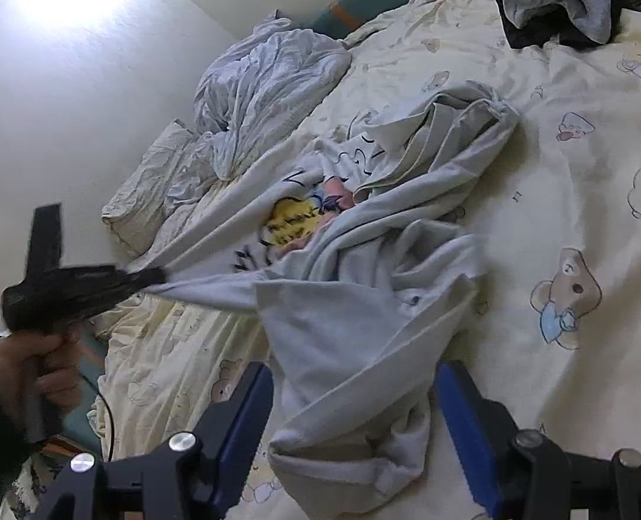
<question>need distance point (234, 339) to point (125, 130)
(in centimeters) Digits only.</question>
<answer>161.1</answer>
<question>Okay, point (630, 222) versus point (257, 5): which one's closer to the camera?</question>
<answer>point (630, 222)</answer>
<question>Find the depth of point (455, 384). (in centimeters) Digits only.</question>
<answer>9.9</answer>
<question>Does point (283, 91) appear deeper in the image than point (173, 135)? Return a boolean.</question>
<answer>False</answer>
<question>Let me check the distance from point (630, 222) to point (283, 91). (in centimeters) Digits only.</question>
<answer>106.2</answer>
